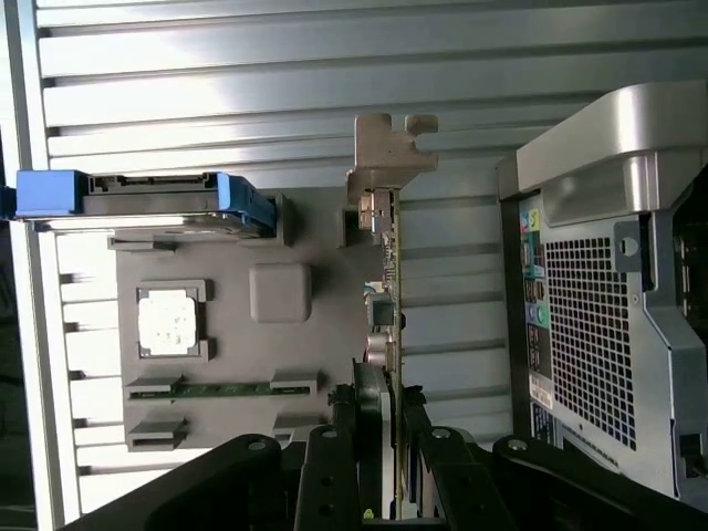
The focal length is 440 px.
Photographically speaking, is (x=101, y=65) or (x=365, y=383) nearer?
(x=365, y=383)

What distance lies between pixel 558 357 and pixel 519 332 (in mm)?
48

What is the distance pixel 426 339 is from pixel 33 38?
0.41 m

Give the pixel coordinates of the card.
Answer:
(388, 290)

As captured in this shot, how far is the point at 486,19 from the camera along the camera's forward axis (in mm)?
352

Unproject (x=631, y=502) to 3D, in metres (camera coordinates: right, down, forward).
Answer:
(0.051, 0.043, 0.079)

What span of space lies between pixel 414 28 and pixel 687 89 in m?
0.22

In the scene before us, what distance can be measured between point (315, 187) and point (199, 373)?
6.95 inches

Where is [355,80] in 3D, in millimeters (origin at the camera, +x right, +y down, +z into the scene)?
(2, -155, 352)

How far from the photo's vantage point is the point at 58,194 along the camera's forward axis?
0.19m

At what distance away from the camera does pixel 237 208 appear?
7.76 inches

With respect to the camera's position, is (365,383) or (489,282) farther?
(489,282)

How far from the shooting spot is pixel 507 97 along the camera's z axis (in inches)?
13.95

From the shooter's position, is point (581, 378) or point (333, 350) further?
point (333, 350)

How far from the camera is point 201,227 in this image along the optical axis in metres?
0.21

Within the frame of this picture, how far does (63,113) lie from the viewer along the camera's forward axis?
35.2 centimetres

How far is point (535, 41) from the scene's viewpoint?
13.90 inches

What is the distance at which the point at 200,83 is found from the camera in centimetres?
35.1
